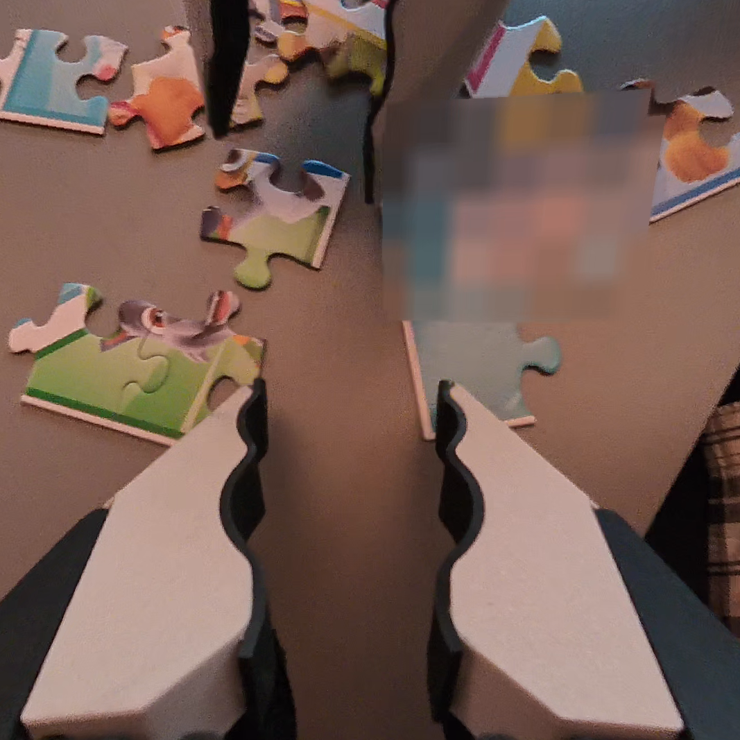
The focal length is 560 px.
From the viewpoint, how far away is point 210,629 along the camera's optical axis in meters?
0.07

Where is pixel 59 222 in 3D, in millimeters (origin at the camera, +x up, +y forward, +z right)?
(45, 183, -99)

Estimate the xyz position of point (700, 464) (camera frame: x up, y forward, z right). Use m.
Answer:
(-0.052, 0.292, 0.171)

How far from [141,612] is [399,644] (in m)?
0.10

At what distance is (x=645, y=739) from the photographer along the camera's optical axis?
56mm

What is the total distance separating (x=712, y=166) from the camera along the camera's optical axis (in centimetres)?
18.7

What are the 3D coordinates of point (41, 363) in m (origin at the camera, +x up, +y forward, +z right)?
(0.000, 0.168, -0.100)

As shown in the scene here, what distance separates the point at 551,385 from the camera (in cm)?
16.7

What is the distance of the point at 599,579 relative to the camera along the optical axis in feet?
0.25

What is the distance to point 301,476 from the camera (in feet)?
0.52

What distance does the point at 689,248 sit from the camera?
17.9cm

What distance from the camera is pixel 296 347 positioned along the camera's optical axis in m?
0.17

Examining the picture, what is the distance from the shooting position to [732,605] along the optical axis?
0.863 ft

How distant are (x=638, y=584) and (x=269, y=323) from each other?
5.01 inches
